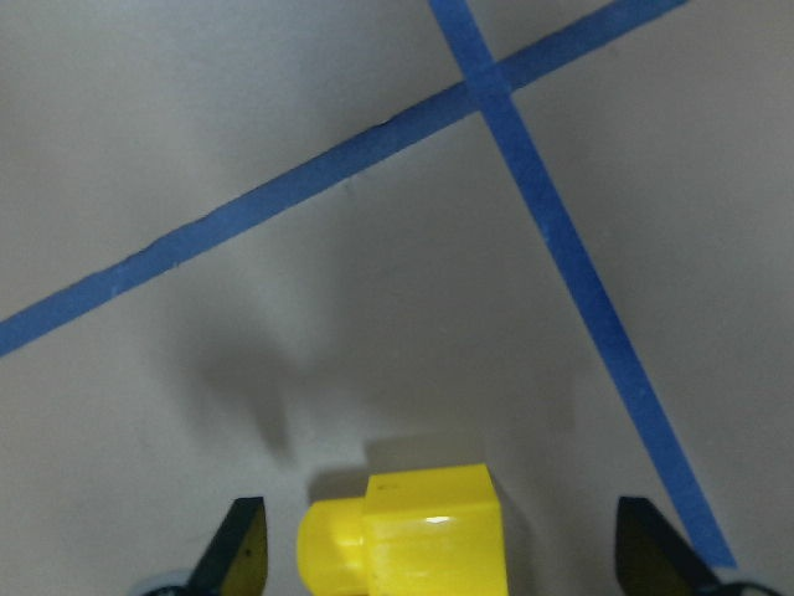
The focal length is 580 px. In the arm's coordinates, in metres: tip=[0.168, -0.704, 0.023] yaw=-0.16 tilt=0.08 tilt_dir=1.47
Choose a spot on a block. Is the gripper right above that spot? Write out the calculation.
Block: pixel (405, 534)
Going straight down, the gripper lands at: (444, 506)
Offset right in the picture ~ -0.011 m
Offset up in the picture ~ -0.005 m
Picture right, in the arm's axes = (cos(yaw), sin(yaw)) = (cos(-0.16), sin(-0.16)) = (0.987, -0.159)
Picture up, in the arm's axes = (-sin(yaw), cos(yaw)) = (0.159, 0.987)
Move = offset right * picture right + offset up * picture up = -0.011 * (0.987, -0.159) + (-0.005) * (0.159, 0.987) = (-0.012, -0.003) m
New position = tip + move = (0.168, -0.704) + (-0.012, -0.003) = (0.156, -0.707) m
Length of the move = sqrt((-0.012)**2 + (-0.003)**2) = 0.012 m
Lined up (within 0.02 m)? 0.012 < 0.02, so yes
